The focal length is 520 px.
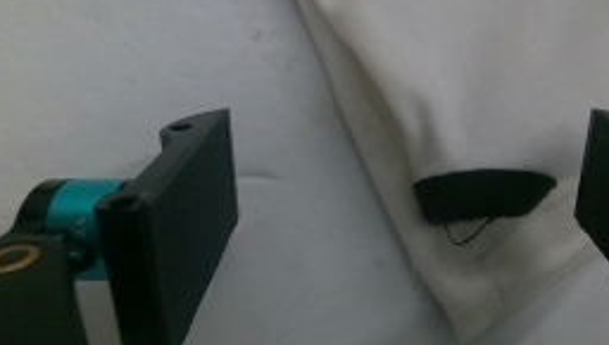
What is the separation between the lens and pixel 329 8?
0.137m

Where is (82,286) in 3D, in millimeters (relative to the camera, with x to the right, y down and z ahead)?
(-35, 18, 88)

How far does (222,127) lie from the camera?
0.094 metres

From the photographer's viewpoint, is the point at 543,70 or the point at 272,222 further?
the point at 543,70

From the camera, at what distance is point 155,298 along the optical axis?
0.220ft

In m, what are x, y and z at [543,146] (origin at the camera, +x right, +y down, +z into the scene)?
(0.065, -0.007, 0.134)

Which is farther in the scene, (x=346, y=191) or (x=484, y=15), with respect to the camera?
(x=484, y=15)

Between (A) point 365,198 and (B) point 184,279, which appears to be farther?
(A) point 365,198

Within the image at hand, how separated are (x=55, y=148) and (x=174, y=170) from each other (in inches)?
1.98

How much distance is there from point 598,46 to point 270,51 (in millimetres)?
106

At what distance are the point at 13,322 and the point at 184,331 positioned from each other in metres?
0.024

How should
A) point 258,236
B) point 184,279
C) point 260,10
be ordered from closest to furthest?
point 184,279 → point 258,236 → point 260,10

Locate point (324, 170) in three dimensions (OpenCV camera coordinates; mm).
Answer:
(5, -1, 120)

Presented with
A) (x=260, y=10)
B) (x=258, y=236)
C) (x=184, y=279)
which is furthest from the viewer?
(x=260, y=10)

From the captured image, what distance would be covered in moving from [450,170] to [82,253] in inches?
3.27

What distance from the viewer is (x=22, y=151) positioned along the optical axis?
111 mm

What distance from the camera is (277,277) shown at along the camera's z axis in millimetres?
109

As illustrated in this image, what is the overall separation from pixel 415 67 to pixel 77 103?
78mm

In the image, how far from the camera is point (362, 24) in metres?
0.136

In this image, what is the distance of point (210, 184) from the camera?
0.285ft

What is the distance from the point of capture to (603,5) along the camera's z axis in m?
0.163

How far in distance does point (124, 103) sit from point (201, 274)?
0.179ft

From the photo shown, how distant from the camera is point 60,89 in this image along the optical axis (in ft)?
0.385
